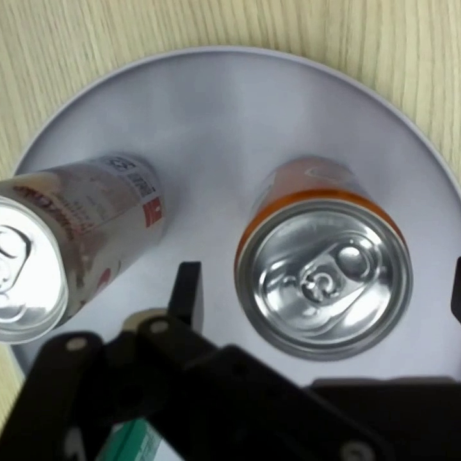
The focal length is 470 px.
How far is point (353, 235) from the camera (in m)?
0.14
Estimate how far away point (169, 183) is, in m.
0.25
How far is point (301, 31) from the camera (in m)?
0.23
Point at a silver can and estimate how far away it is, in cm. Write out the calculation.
Location: (89, 225)
Edge pixels: (11, 178), (88, 301)
Size in the image = √((88 - 11)² + (301 - 178)²) = 145 px
Real size ≈ 5.1 cm
Depth = focal length × real size / size in the image = 470 × 5.1 / 145 = 16.5 cm
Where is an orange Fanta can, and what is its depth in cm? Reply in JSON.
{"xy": [323, 282], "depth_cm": 14.5}
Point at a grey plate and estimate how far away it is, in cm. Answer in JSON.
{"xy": [210, 102], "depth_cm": 23.5}
